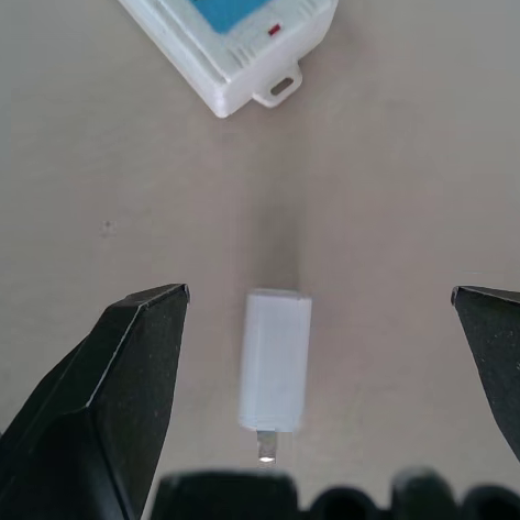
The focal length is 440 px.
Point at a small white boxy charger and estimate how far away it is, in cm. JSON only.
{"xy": [278, 316], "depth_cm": 15.5}
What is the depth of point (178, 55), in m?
0.156
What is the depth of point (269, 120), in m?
0.187
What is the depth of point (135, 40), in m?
0.180
